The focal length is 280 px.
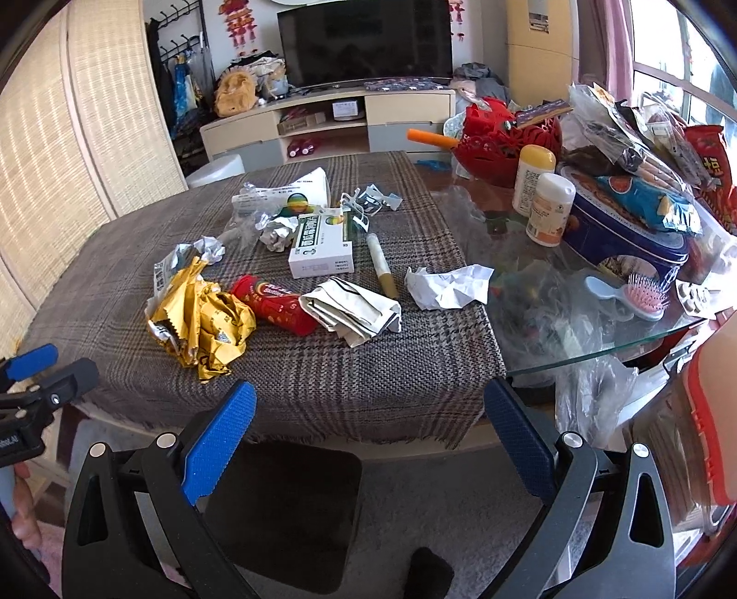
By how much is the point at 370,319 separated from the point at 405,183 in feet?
1.047

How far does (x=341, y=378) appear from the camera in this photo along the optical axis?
20.8 centimetres

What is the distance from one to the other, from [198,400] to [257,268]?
163 millimetres

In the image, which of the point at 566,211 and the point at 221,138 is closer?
the point at 566,211

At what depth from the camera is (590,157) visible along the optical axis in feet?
0.978

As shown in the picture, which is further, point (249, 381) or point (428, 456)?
point (428, 456)

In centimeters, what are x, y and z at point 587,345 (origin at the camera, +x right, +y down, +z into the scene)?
(21.0, 4.0, 20.9)

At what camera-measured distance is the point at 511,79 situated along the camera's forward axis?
116.8cm

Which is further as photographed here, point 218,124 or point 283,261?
point 218,124

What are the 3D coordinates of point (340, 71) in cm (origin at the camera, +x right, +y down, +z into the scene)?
(-17.4, -147.4, 135.4)

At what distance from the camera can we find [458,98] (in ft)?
4.159

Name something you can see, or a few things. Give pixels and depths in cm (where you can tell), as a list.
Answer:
- red basket [498,143]: 33.1 cm
- red snack pack [272,304]: 23.1 cm
- blue tin [627,235]
- hairbrush [636,297]
- bare glass tabletop [576,332]
- pen [383,265]: 27.5 cm

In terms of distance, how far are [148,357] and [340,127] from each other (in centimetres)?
152.9

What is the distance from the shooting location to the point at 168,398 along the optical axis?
219mm

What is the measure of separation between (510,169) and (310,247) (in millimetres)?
315

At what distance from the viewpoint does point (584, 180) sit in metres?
0.296

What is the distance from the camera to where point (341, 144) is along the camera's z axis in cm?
157.3

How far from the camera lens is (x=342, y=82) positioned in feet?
4.645
